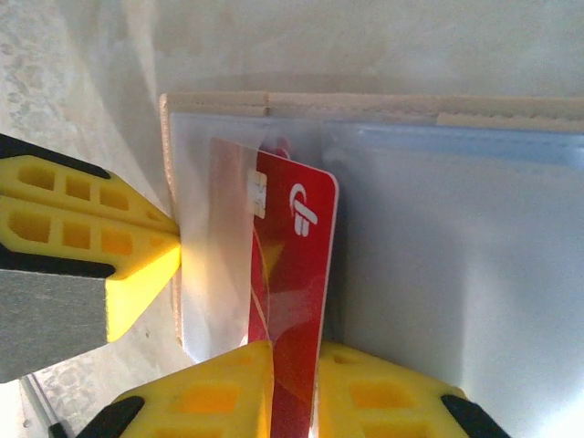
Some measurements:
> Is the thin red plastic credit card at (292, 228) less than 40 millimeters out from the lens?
No.
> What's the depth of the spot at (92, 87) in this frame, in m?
Roughly 0.190 meters.
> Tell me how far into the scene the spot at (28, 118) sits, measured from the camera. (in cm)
Roughly 29.1 centimeters.
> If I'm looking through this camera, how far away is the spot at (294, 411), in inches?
Roughly 3.4 inches.
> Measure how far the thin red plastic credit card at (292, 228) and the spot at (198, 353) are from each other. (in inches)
Roughly 3.8 inches.
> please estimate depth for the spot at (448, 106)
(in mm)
Roughly 70 millimeters.
